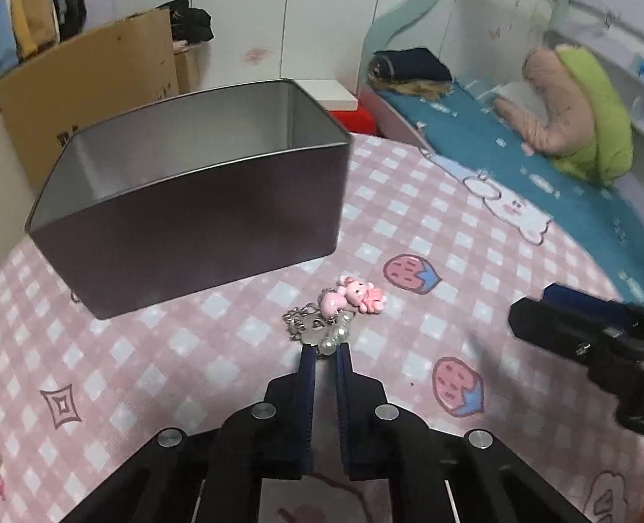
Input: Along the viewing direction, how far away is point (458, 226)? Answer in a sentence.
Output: From the look of it, point (458, 226) is 19.4 centimeters from the camera.
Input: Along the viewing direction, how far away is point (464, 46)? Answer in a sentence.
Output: From the look of it, point (464, 46) is 120.8 centimeters from the camera.
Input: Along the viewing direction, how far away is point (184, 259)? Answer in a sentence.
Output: From the look of it, point (184, 259) is 12.7 centimeters from the camera.
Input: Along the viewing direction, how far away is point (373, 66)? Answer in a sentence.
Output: From the look of it, point (373, 66) is 117.7 centimeters from the camera.
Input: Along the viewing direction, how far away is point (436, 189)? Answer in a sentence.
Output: From the look of it, point (436, 189) is 21.9 centimeters from the camera.
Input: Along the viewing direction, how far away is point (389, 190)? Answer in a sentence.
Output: From the look of it, point (389, 190) is 21.1 centimeters from the camera.
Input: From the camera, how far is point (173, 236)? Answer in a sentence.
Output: From the viewpoint of this photo, point (173, 236) is 11.4 centimeters away.
